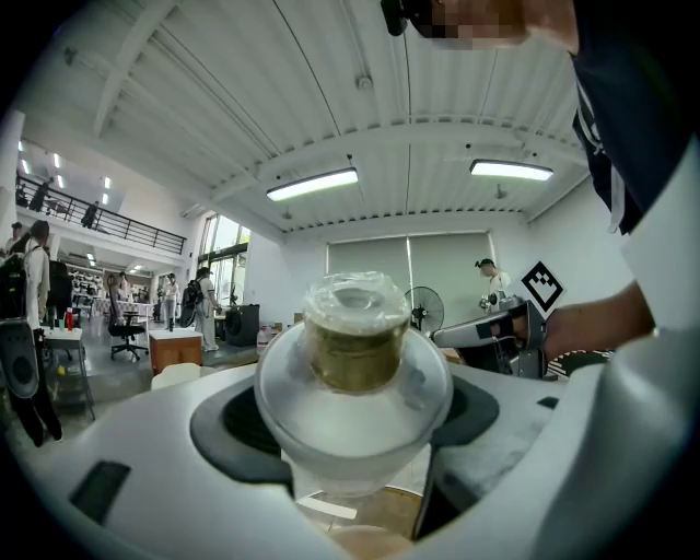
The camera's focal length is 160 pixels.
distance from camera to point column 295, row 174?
2.040 metres
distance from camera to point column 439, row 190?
2.344 metres
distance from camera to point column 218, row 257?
4.900 metres
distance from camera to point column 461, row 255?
3.103 metres
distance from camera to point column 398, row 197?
2.637 metres
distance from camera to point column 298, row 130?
1.363 metres
